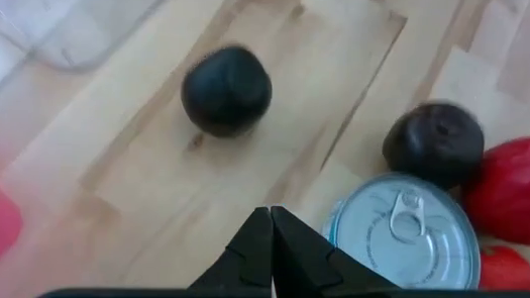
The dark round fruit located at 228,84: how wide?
about 5.4 cm
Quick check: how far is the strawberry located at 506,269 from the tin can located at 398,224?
about 6.6 cm
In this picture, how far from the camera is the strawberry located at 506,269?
about 18.7 cm
